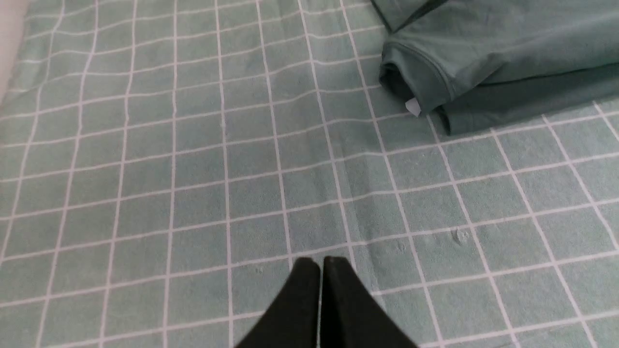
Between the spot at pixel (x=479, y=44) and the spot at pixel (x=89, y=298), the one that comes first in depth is the spot at pixel (x=89, y=298).
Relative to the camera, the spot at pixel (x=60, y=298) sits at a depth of 33.2 centimetres.
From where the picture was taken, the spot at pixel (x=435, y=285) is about 31.1 centimetres away.
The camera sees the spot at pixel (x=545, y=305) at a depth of 29.8 centimetres.
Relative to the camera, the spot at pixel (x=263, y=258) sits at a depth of 33.4 centimetres.
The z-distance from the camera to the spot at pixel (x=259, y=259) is 33.4 centimetres.
